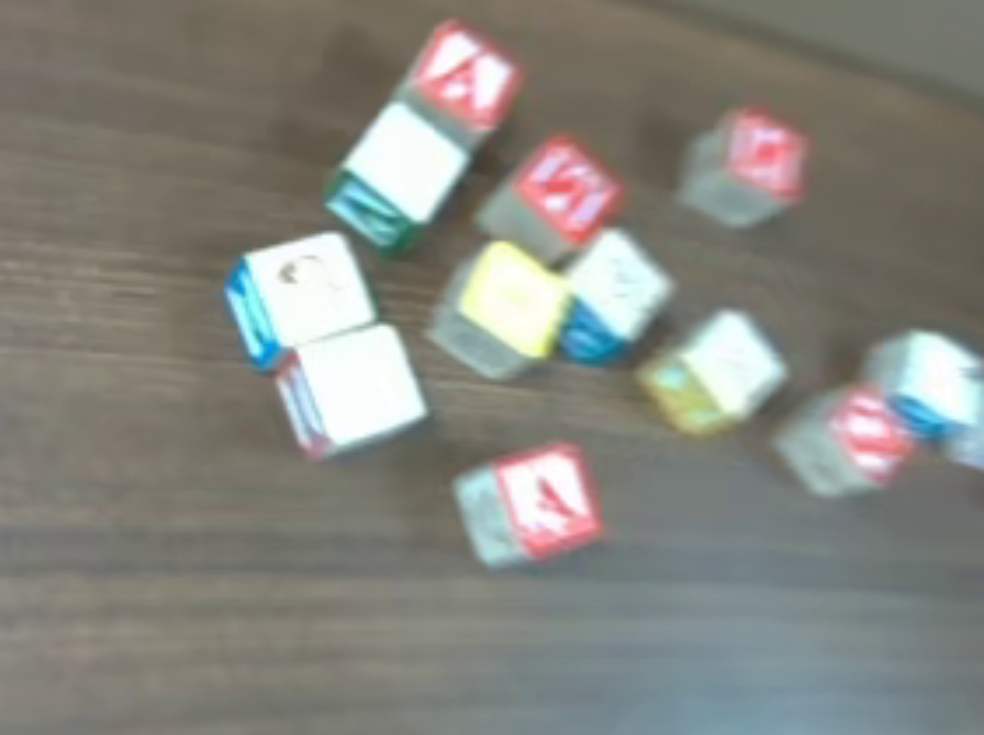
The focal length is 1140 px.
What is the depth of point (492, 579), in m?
0.369
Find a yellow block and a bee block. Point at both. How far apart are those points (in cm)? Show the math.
Yellow block: at (520, 295), depth ≈ 36.3 cm
Bee block: at (527, 498), depth ≈ 34.9 cm
Gap across the image ≈ 6.4 cm
Depth gap = 36.3 − 34.9 = 1.4 cm
Total distance = √(gap across the image² + depth gap²) = √(6.4² + 1.4²) = 6.6 cm
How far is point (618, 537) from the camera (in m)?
0.394
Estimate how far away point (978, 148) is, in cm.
52.7
